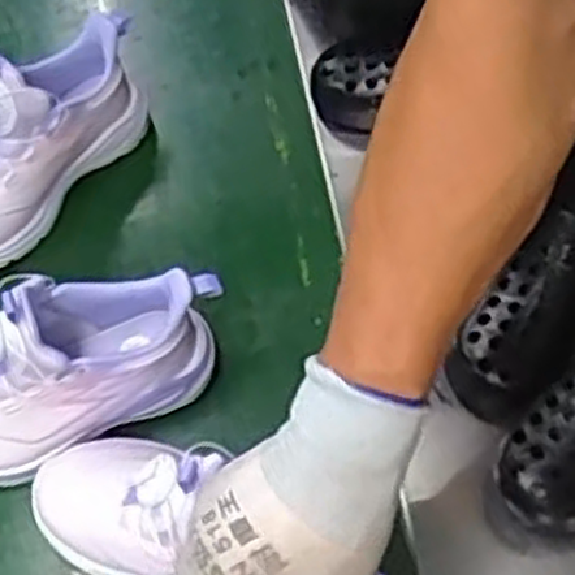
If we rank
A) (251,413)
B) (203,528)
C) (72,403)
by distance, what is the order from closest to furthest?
(203,528), (72,403), (251,413)

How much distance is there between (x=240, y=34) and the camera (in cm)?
83.2

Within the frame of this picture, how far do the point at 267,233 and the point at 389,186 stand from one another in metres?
0.313

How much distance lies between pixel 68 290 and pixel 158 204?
16.1cm

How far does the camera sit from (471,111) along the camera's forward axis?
399mm

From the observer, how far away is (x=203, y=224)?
743mm

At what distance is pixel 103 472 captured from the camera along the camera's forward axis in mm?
603

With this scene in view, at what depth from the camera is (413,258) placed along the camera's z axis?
1.384 feet

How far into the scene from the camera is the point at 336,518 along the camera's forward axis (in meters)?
0.444

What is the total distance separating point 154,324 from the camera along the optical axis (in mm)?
664

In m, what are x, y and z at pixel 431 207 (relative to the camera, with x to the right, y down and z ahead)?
(0.060, -0.033, 0.414)

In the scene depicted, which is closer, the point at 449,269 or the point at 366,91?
the point at 449,269

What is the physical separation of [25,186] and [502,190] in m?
0.391

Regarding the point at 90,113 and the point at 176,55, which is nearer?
the point at 90,113

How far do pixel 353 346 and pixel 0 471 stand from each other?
297 mm

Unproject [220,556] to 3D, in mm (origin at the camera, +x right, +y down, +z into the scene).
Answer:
(-30, 120, 450)

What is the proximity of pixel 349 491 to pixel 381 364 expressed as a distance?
58mm

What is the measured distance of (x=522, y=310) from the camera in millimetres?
604

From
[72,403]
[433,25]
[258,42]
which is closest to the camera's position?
[433,25]

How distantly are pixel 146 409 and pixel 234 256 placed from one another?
142 mm

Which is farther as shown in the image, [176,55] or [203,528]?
[176,55]

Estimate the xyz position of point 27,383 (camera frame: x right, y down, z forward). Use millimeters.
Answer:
(-155, 57, 589)

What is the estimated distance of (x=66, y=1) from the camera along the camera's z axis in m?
0.869
